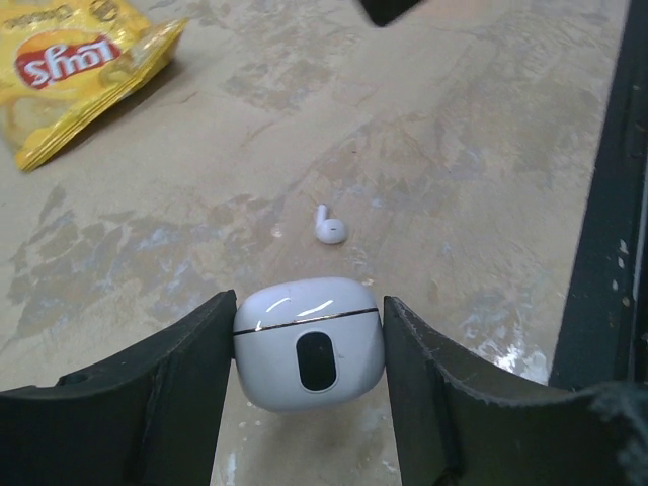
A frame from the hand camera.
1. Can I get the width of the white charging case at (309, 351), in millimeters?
50 mm
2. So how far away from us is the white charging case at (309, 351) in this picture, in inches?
5.1 in
